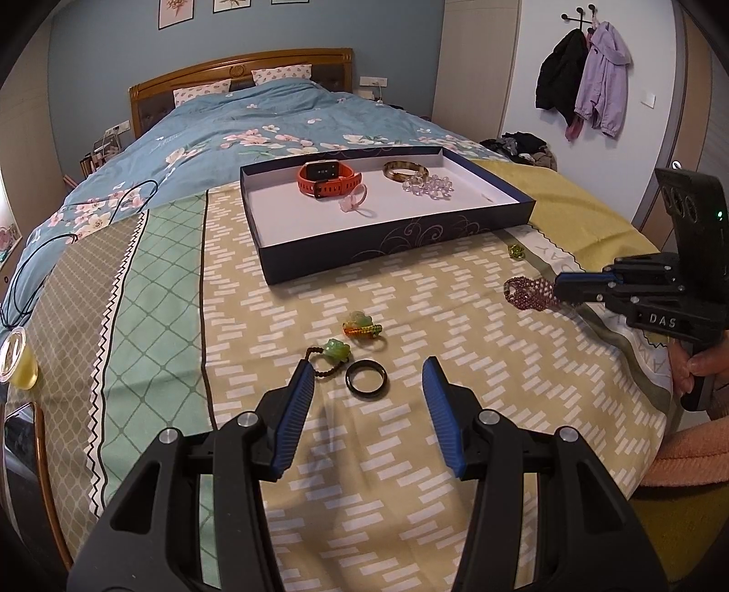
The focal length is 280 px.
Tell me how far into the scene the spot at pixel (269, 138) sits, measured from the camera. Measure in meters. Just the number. 0.693
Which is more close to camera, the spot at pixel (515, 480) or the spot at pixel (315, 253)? spot at pixel (515, 480)
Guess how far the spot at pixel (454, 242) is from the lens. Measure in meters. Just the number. 0.246
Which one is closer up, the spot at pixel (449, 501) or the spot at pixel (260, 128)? spot at pixel (449, 501)
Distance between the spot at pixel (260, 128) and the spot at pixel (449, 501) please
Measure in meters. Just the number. 0.994
